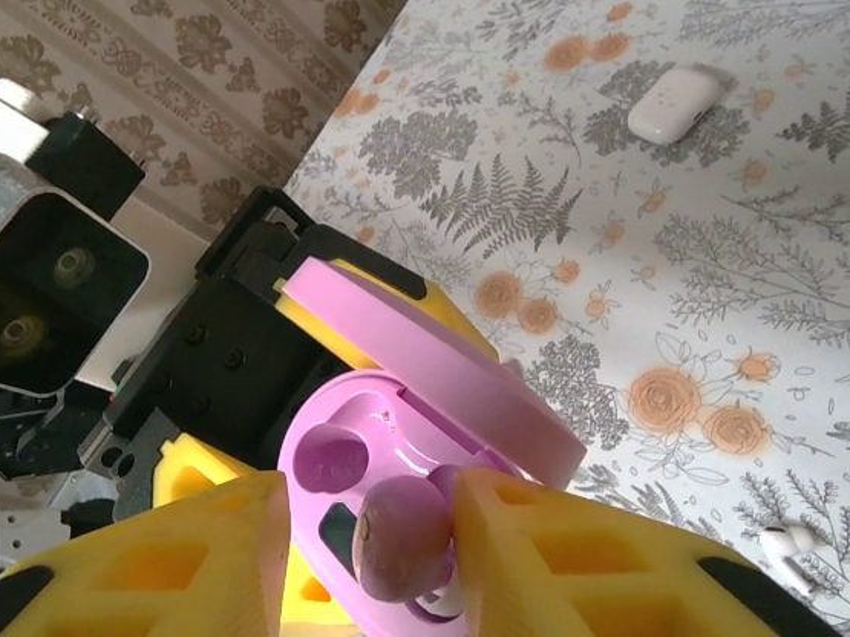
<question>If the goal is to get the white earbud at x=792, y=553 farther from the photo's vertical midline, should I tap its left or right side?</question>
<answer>Left.</answer>
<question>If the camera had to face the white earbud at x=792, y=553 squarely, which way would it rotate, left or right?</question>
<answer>Right.</answer>
